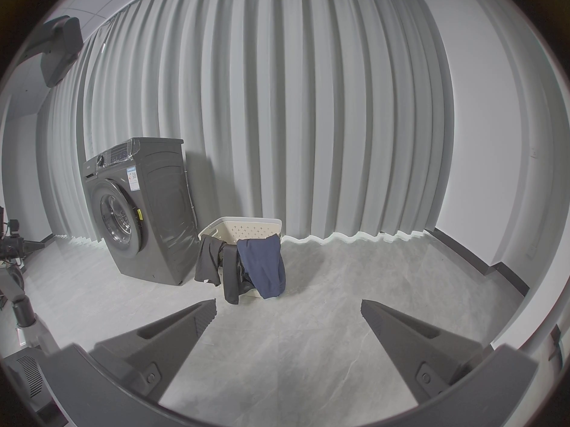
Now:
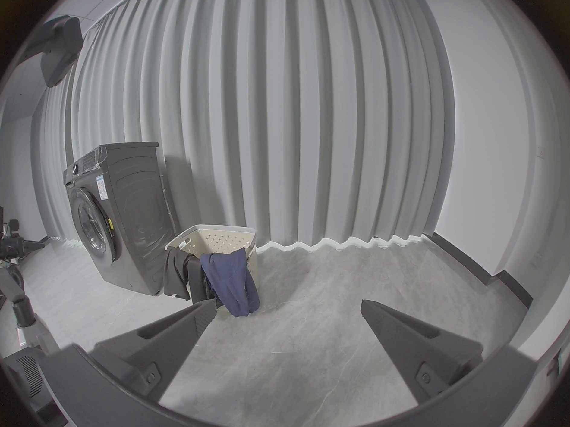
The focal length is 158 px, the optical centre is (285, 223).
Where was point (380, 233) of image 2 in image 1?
[386, 228]
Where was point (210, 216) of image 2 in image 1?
[229, 212]
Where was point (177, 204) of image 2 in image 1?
[198, 199]
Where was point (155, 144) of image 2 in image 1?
[181, 141]
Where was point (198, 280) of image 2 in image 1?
[232, 265]
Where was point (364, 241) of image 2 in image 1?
[371, 235]
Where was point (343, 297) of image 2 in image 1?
[356, 282]
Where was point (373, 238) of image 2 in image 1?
[379, 233]
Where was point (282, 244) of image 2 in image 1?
[296, 237]
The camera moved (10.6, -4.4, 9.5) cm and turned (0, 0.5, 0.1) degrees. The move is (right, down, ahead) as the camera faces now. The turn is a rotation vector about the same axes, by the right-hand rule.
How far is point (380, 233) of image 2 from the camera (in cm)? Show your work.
In image 1: (386, 228)
Lens distortion: too large to triangulate
Depth by eye ≈ 117.8 cm
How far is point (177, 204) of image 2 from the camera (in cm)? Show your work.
In image 1: (198, 199)
Lens distortion: too large to triangulate
Depth by eye ≈ 102.0 cm
